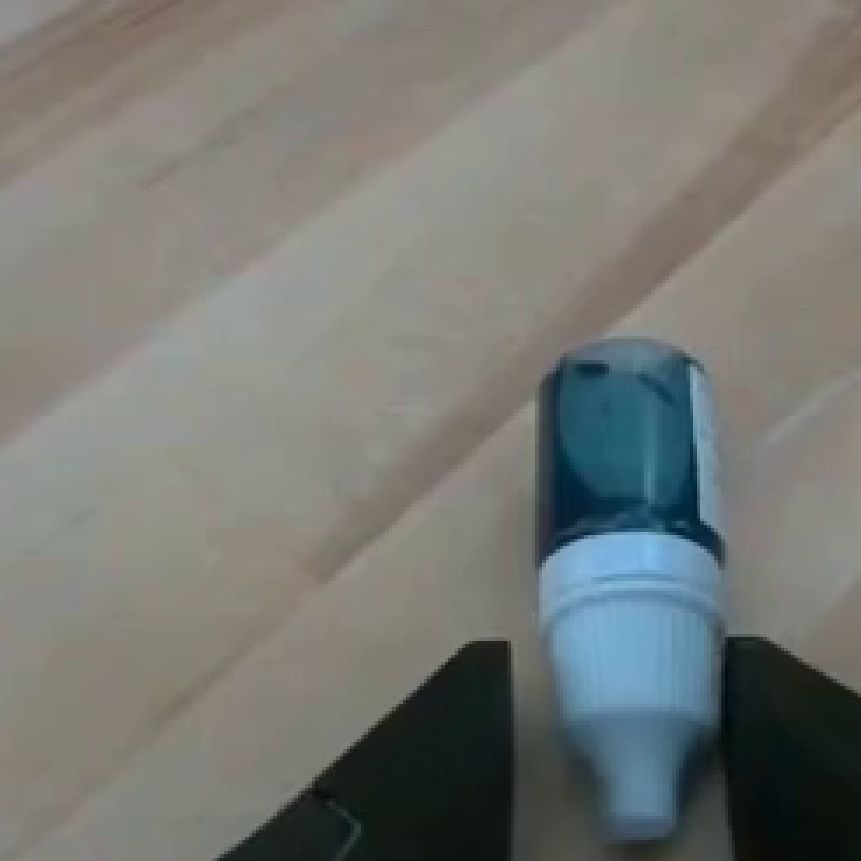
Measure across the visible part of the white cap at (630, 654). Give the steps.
Real span: about 2.7 cm
Edges: (630, 533), (630, 841)
Span in pixels = 841 - 533 = 308 px
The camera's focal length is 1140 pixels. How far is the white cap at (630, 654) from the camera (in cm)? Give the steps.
Depth = focal length * real span / span in pixels = 1140 * 2.7 / 308 = 10.0 cm
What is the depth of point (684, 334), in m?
0.140
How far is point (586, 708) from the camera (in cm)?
10.0
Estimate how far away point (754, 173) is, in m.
0.157
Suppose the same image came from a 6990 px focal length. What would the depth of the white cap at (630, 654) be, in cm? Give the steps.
Depth = focal length * real span / span in pixels = 6990 * 2.7 / 308 = 61.3 cm
